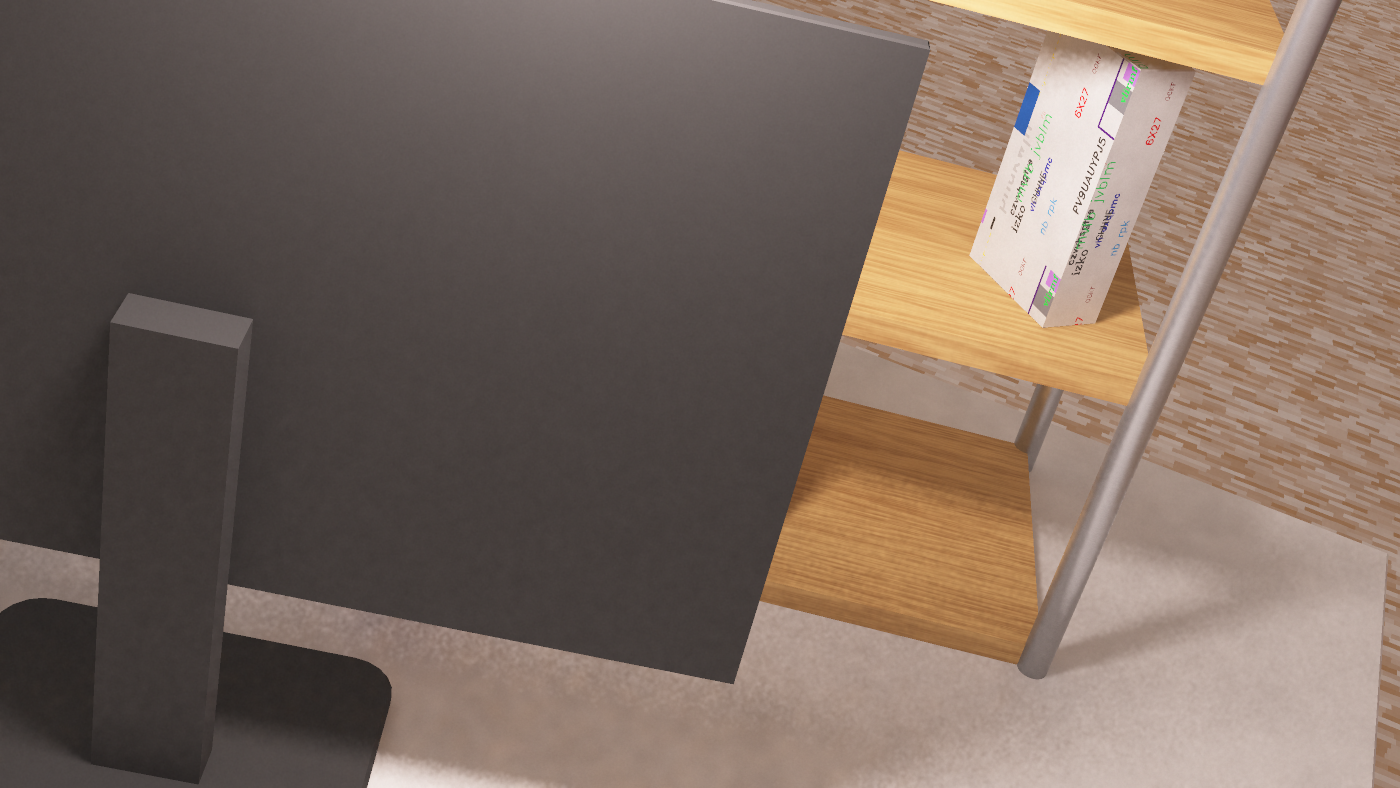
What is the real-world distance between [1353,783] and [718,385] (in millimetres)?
578

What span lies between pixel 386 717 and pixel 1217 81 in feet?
10.78

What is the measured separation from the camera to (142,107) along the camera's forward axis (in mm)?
744

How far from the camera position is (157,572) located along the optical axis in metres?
0.85

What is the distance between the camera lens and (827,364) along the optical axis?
2.614ft

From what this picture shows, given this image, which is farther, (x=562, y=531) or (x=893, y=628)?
(x=893, y=628)

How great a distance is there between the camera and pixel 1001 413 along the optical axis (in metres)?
1.41

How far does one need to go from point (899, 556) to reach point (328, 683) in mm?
396

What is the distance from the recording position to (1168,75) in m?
0.99

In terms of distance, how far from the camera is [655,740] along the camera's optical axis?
1034 mm

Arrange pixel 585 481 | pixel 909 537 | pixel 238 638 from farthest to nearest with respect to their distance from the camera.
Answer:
pixel 909 537
pixel 238 638
pixel 585 481

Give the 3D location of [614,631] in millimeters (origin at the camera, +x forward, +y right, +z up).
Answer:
(888, -42, -117)

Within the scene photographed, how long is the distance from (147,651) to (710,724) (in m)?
0.34

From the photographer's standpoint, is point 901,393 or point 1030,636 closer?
point 1030,636

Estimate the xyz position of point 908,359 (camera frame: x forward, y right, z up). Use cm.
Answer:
(264.5, 30.6, 5.1)

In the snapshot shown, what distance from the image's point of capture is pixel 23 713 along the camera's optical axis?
93.6 centimetres

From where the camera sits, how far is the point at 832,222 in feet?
2.49

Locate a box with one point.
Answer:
(1077, 175)
